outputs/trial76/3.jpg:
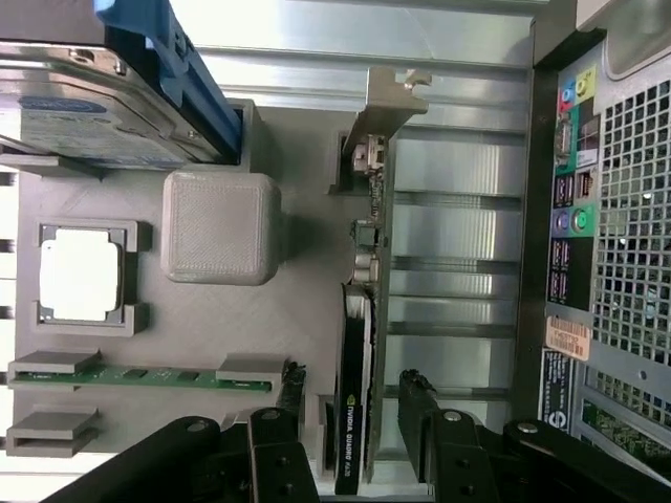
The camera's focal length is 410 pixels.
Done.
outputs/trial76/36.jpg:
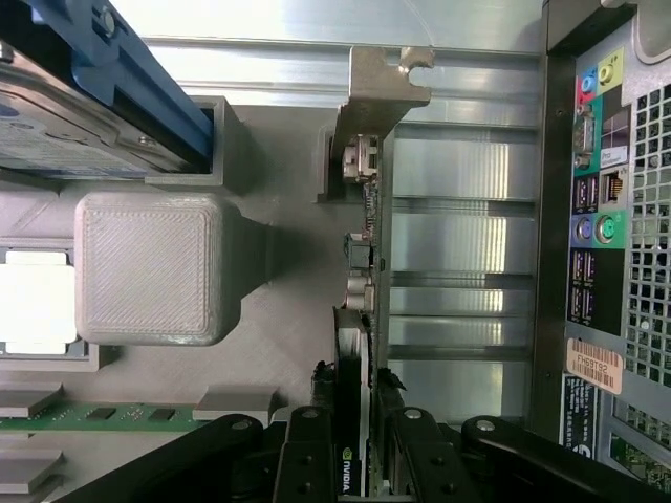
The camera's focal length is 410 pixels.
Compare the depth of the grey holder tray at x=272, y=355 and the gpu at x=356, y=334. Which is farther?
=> grey holder tray
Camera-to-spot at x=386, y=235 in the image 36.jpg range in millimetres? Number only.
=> 216
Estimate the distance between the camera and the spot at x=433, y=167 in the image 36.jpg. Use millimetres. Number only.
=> 222
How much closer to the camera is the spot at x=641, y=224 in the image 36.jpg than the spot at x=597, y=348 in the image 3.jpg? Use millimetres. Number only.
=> 31
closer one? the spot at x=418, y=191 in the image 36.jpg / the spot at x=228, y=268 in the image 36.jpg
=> spot at x=228, y=268 in the image 36.jpg
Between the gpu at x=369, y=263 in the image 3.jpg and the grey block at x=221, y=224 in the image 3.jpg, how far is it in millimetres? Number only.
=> 86
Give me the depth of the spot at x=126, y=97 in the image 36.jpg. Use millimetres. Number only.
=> 104
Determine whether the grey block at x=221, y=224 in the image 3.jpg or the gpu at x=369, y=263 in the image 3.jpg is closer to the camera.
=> grey block
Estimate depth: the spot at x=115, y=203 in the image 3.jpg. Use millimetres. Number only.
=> 238
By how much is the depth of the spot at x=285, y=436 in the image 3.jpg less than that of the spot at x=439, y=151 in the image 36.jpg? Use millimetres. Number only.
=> 129
